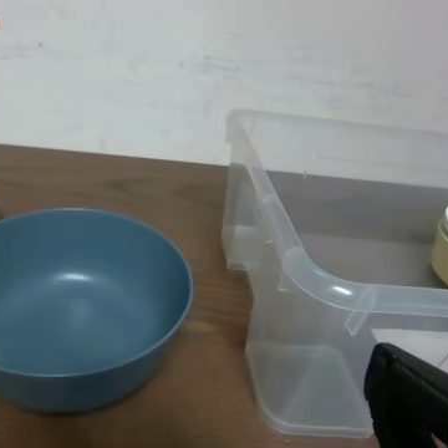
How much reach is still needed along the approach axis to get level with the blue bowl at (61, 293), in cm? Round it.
21
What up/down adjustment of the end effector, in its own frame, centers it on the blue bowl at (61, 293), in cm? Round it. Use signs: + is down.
13
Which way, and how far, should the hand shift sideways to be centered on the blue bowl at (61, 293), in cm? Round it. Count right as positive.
-9
